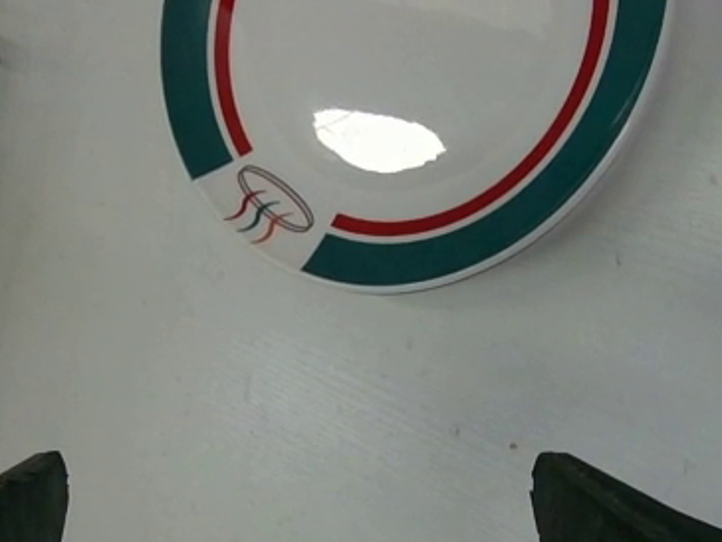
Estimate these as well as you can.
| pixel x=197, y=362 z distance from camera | 0.38 m |
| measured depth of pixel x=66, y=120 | 0.41 m |
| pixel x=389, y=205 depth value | 0.31 m |
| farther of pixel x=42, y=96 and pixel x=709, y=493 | pixel x=42, y=96 |
